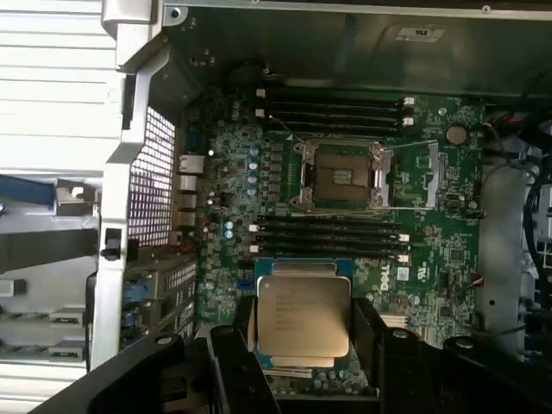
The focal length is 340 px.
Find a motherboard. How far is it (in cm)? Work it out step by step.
Position in the image: (365, 178)
Edge pixels: (176, 202), (477, 224)
Apparent size = sqrt((477 - 176)^2 + (224 - 202)^2) = 302 px
Real size ≈ 30.9 cm
Depth = focal length * real size / apparent size = 340 * 30.9 / 302 = 34.8 cm
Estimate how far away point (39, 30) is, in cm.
39.2
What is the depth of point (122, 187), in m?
0.207
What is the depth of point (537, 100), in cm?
34.0
